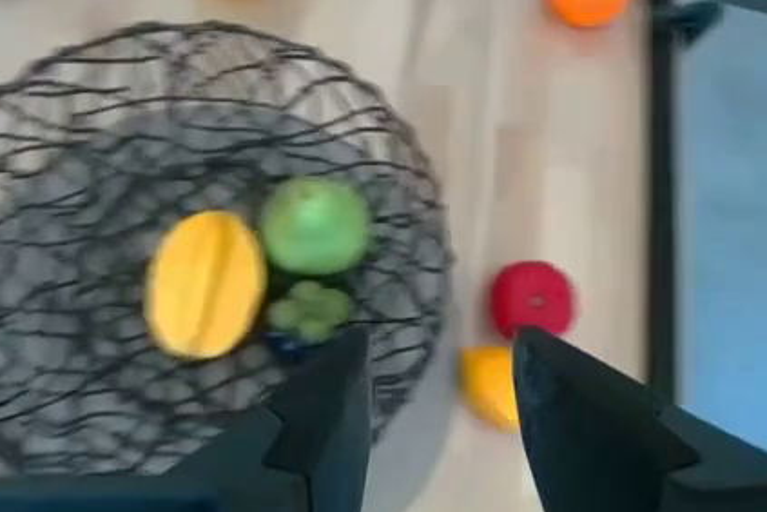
If the gripper is at the image centre, which way, left or right, must it move in the image to get away from the orange-yellow fruit at 205,273?
right
Seen from the camera, does reaching the orange-yellow fruit at 205,273 from its left put the hand between the red apple at 532,293 and the orange-yellow fruit at 205,273?
no
Does a push to the left in the image carry the red apple at 532,293 away from or toward the green apple at 314,218?
toward
